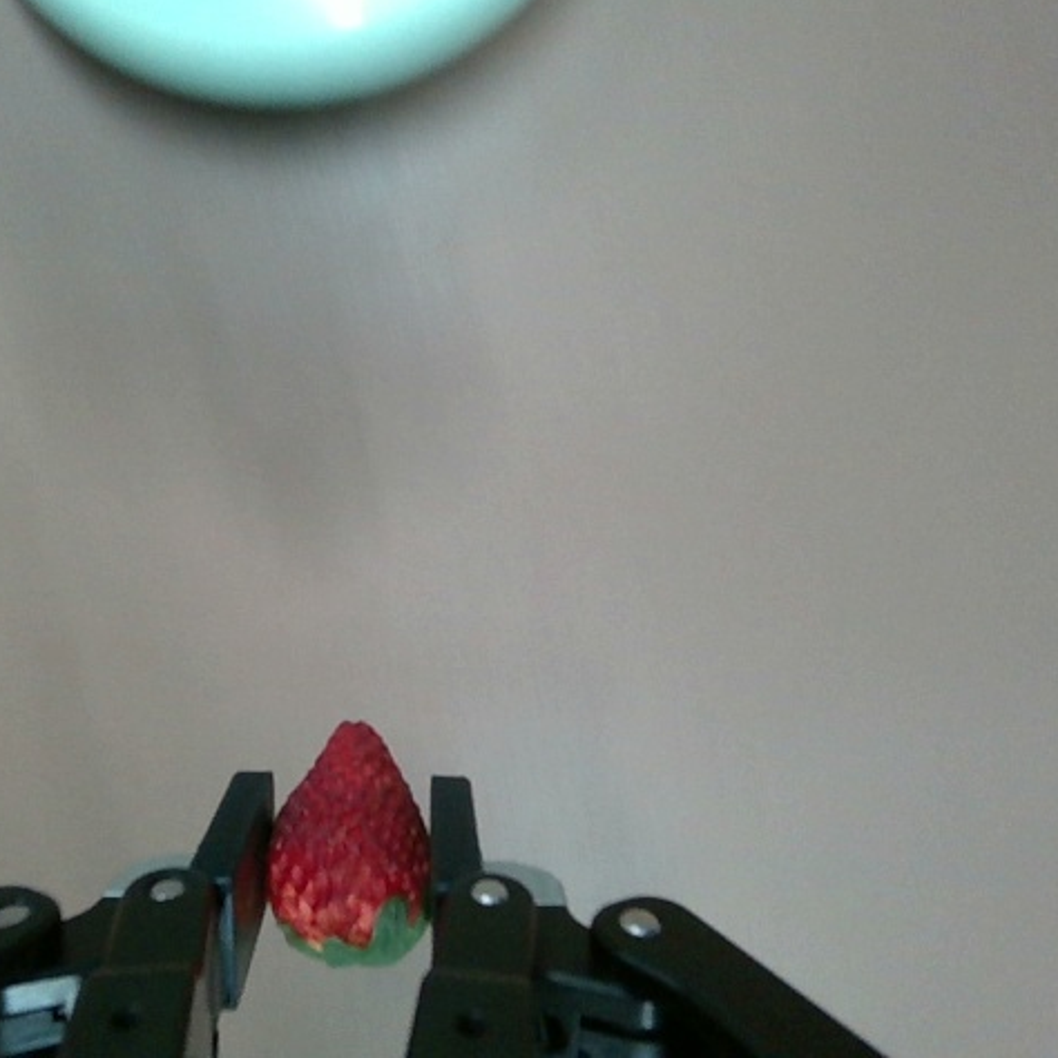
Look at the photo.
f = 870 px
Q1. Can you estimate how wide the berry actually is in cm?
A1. The width across the berry works out to 2.6 centimeters.

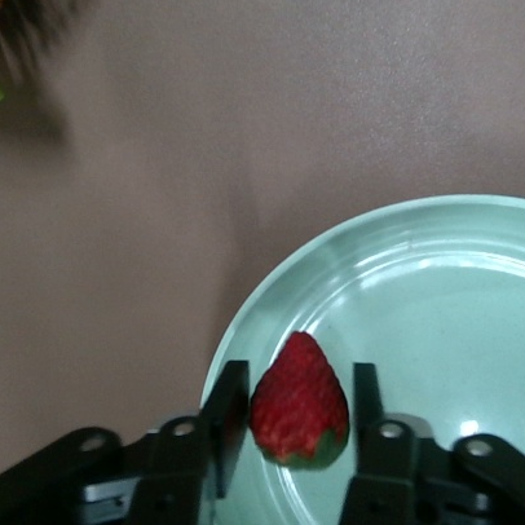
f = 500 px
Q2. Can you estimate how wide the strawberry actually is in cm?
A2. The width across the strawberry works out to 2.7 centimeters.

